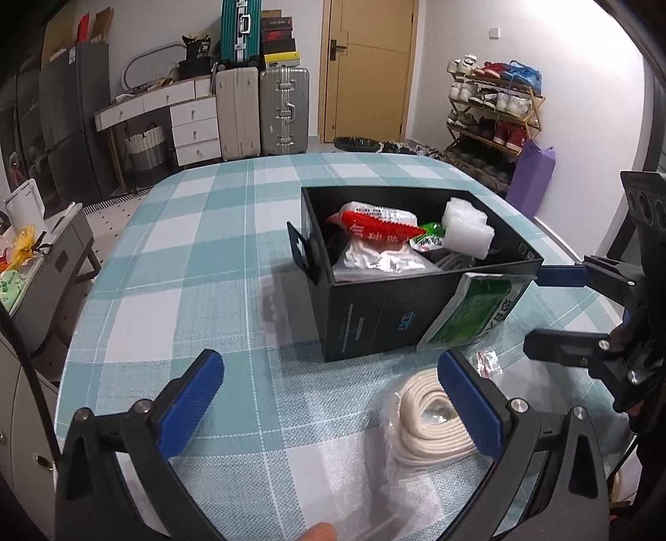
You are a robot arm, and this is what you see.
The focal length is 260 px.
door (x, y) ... [366, 70]
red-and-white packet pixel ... [374, 227]
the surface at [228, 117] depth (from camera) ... 1405 millimeters
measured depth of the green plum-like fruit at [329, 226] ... no green plum-like fruit in this image
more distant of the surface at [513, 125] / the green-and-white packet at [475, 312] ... the surface at [513, 125]
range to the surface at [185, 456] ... 105 millimeters
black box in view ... yes
